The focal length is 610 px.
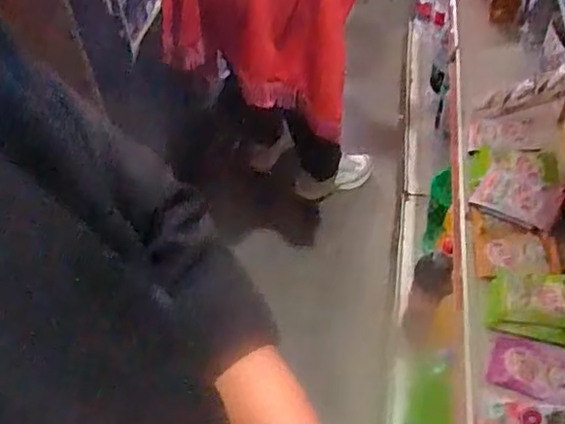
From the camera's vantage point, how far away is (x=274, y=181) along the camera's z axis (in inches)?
73.41

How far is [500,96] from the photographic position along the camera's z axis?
1124 mm

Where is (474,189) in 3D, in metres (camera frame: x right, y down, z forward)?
(0.309, -0.037, 0.991)

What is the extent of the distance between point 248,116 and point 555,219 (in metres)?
1.020

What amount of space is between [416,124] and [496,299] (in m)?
0.973

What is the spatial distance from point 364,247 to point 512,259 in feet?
2.849

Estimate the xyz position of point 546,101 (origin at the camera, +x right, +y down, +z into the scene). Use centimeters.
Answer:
(45.7, -19.2, 107.2)

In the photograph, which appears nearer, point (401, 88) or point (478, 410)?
point (478, 410)

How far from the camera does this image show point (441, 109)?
1.630 meters

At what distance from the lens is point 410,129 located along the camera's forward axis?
66.93 inches

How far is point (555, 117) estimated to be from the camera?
1086mm

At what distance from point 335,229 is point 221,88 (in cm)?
53.1

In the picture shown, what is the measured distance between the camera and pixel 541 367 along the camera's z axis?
0.800 metres

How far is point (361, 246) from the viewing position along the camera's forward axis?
1.767m

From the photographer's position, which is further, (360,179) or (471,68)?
(360,179)

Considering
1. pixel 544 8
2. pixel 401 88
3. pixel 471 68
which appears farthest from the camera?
pixel 401 88

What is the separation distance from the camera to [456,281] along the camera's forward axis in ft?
3.492

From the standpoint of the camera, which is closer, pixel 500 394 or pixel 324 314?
pixel 500 394

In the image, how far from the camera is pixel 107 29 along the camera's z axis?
49.32 inches

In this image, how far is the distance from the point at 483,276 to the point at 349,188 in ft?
3.210

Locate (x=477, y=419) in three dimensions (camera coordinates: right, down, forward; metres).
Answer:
(0.235, 0.250, 0.740)

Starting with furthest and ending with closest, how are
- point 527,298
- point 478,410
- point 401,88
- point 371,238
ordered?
point 401,88 > point 371,238 > point 527,298 > point 478,410

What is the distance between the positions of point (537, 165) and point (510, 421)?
0.448 metres
